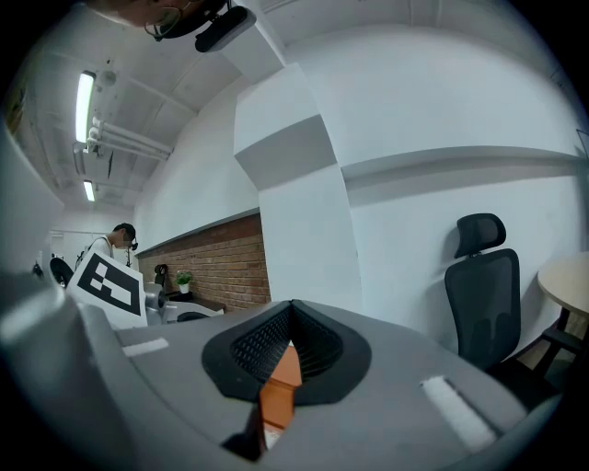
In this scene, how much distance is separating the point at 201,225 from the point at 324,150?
1039mm

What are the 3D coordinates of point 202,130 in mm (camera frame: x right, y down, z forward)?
(-1023, -1140, 1160)

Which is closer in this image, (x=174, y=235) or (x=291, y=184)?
(x=291, y=184)

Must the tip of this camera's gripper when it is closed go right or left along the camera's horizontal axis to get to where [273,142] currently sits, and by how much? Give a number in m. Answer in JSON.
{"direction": "left", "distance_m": 0.075}

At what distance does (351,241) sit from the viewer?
19.62 inches

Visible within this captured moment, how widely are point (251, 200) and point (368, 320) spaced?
804 millimetres

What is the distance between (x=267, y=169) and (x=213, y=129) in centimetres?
106.0

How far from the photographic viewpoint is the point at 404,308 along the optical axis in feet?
1.77

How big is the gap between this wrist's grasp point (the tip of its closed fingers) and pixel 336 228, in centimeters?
45.5

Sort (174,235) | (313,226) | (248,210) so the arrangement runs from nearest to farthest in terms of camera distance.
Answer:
(313,226) → (248,210) → (174,235)

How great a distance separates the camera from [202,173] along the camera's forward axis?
1034 mm

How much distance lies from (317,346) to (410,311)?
0.80 meters

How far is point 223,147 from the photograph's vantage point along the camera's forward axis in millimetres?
937

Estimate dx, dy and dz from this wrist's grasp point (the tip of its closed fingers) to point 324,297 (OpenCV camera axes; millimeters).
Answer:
(131, 213, 426)

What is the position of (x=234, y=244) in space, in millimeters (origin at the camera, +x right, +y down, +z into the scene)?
(-461, 87, 1014)

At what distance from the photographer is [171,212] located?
131.1 cm

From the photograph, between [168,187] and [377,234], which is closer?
[377,234]

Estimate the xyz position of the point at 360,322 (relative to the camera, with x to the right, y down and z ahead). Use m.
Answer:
(0.036, 0.049, 0.064)

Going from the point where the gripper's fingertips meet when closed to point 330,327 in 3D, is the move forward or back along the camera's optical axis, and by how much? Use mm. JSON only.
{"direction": "back", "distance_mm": 43}

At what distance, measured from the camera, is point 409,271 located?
0.54 m

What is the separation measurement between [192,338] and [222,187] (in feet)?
3.42

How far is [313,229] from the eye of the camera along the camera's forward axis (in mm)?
562

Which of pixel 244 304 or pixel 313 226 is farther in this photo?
pixel 244 304

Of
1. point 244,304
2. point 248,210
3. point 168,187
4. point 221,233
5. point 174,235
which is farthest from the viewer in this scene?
point 168,187

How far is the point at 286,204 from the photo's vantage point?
24.30 inches

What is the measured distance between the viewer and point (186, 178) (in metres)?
1.18

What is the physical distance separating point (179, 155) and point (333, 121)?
6.282ft
